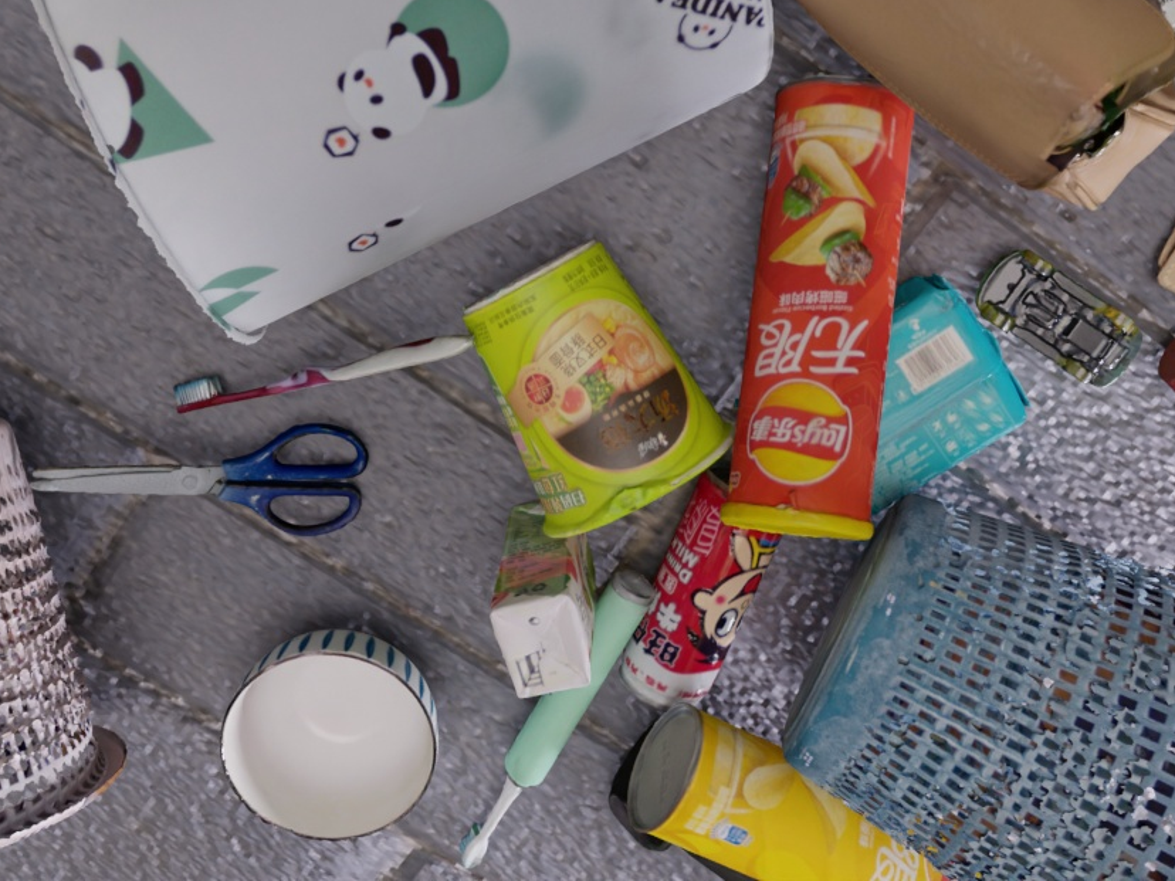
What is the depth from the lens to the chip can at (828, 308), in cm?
62.6
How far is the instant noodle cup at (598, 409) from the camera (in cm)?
65.9
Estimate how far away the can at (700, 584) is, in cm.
71.5
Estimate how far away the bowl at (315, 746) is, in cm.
72.8
